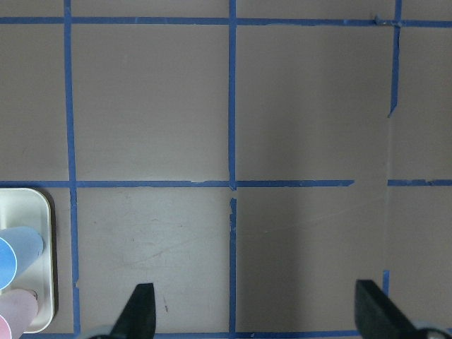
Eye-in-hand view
Query: How far do I shift left or right to line up with the cup at (21, 243)? I need it in cm. Tell me briefly.
Result: Roughly 29.1cm to the left.
Query: How far should I advance the hand so its fingertips are level with the cup at (21, 243)? I need it in cm. Tell me briefly.
Result: Estimated 26.9cm.
